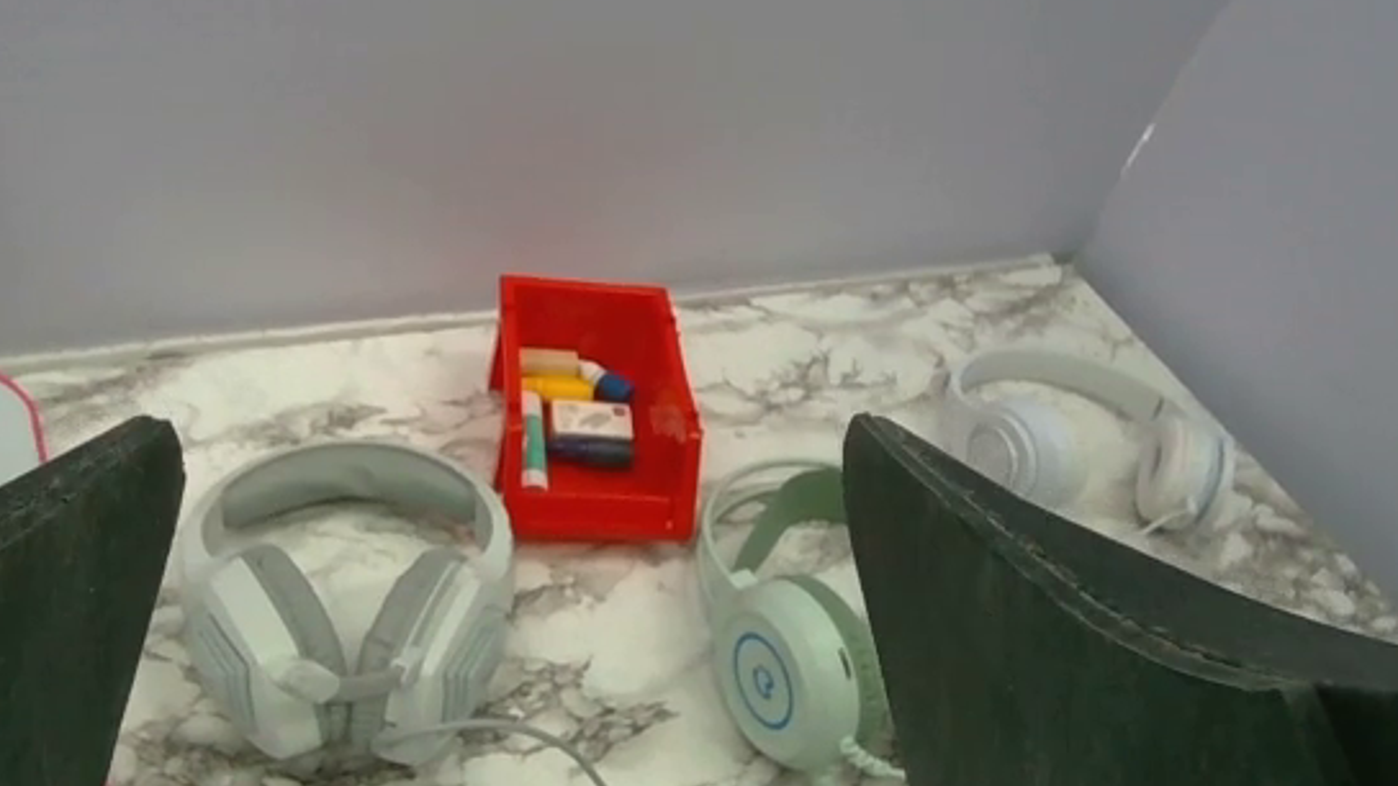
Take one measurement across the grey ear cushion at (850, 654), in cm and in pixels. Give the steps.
Actual size: about 8.7 cm
Endpoints: (820, 581), (886, 740)
Size in the image = sqrt((886 - 820)^2 + (740 - 581)^2) = 172 px
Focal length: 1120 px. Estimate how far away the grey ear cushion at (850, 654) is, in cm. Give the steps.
Distance = focal length * actual size / size in the image = 1120 * 8.7 / 172 = 56.7 cm
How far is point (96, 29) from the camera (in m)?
0.616
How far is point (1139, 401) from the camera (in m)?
0.883
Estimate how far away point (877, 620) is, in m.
0.133
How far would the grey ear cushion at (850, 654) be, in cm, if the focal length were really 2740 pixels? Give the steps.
Distance = focal length * actual size / size in the image = 2740 * 8.7 / 172 = 138.6 cm
